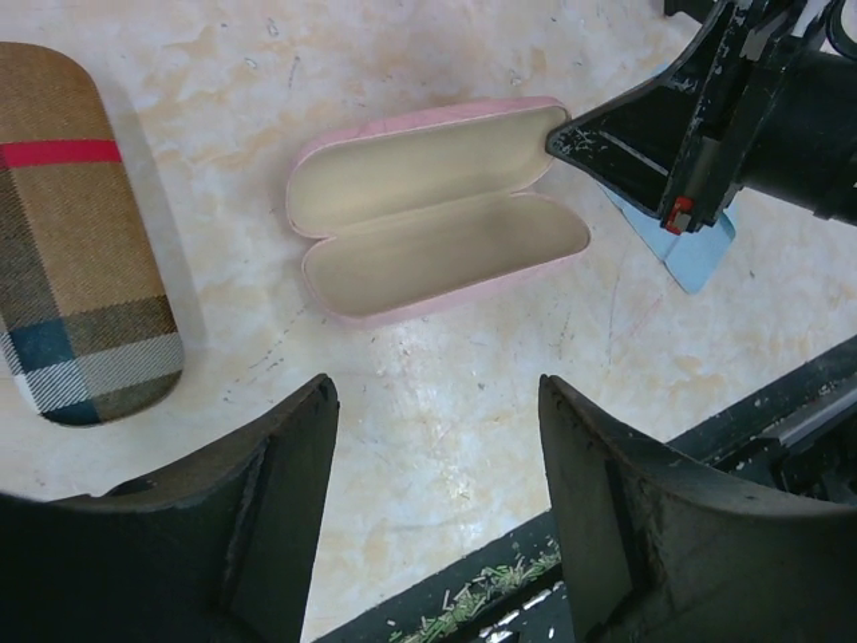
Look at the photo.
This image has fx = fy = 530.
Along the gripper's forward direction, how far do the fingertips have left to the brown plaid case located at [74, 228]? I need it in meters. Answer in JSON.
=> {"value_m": 0.076}
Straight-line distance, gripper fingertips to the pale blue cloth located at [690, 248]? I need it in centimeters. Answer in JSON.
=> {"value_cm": 31.6}
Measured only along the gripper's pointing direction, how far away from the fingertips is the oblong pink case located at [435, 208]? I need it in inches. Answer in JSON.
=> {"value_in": 6.4}
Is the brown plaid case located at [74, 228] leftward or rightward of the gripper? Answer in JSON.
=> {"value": "left"}
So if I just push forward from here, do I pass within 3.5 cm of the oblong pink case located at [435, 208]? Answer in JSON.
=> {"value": false}
